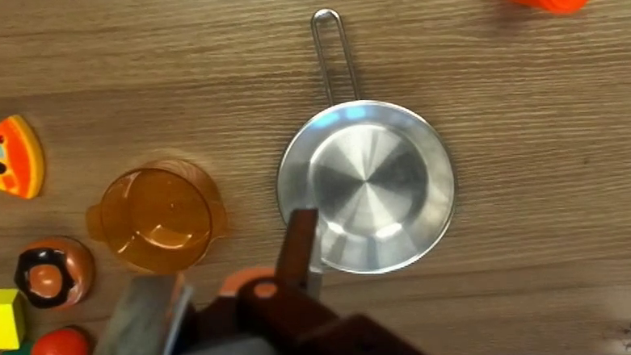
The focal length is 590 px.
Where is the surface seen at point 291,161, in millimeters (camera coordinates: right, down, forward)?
(-18, -12, 452)

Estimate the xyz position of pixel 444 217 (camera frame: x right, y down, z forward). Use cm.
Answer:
(10.0, 3.1, 45.1)

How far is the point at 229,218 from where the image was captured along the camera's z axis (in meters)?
0.490

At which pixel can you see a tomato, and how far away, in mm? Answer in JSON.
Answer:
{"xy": [61, 352], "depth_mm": 505}

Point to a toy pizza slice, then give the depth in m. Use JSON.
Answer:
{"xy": [6, 156], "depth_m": 0.476}

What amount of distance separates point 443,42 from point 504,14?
0.158 ft

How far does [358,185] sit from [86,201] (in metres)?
0.219

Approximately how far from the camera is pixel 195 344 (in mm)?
112

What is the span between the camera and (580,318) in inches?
19.06

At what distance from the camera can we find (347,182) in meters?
0.466

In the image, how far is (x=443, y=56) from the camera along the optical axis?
1.425 ft

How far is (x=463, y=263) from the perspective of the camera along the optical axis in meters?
0.481

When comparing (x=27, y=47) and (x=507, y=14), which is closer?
(x=507, y=14)

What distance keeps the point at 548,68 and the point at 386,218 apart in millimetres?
170

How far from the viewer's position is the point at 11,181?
1.580ft

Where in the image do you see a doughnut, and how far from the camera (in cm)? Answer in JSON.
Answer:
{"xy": [74, 269], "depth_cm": 49.3}

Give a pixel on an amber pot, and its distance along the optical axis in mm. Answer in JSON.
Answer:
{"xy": [158, 214], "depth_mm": 488}

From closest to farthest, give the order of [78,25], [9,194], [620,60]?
[620,60]
[78,25]
[9,194]

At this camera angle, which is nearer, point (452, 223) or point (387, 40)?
point (387, 40)

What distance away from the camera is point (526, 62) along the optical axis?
429 mm

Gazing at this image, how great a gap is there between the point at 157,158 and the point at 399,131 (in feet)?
0.628
